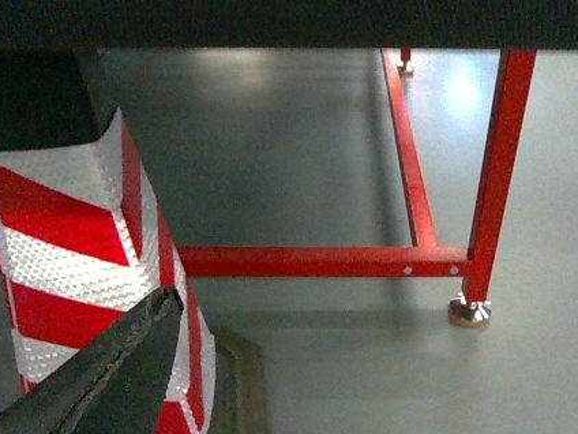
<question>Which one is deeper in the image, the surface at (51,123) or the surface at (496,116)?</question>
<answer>the surface at (496,116)</answer>
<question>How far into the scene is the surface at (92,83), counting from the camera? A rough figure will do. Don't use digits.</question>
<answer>fifty-five centimetres</answer>
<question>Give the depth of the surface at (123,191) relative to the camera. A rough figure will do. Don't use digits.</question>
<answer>sixty centimetres</answer>
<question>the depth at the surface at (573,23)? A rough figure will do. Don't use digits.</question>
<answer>fifteen centimetres</answer>
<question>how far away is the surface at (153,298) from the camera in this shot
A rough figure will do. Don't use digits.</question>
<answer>ten centimetres</answer>
